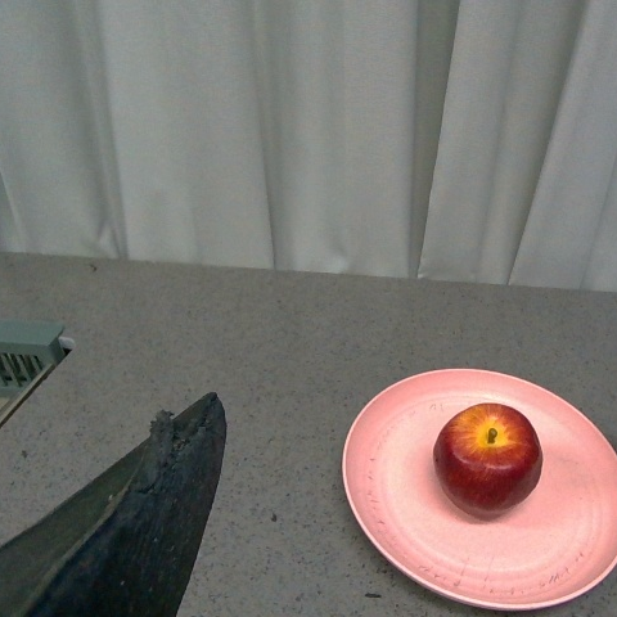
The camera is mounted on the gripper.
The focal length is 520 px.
Q: Straight-line distance from the fingertips of the gripper to the plate located at 554,546: at most 49 cm?
(a) No
(b) Yes
A: b
Q: Can you tell me whether the gripper should move up or down in the image to get closer to the apple?
(a) up
(b) down
A: b
Q: In this view, are the fingertips located to the left of the apple?
(a) No
(b) Yes
A: b
